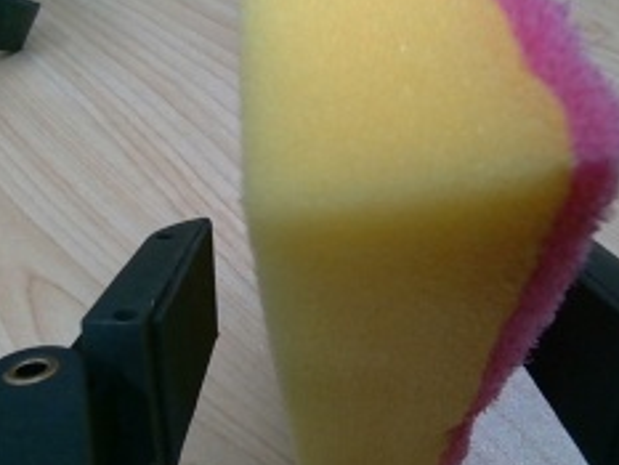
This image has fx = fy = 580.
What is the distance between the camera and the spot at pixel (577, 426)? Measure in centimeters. 8.4 centimeters
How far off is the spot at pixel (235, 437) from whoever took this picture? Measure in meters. 0.139 meters
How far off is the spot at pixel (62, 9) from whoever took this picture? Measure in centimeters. 26.3 centimeters
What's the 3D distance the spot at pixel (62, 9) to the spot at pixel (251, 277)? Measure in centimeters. 17.7 centimeters
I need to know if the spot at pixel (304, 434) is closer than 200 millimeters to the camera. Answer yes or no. yes
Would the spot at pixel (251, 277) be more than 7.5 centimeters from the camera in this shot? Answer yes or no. yes
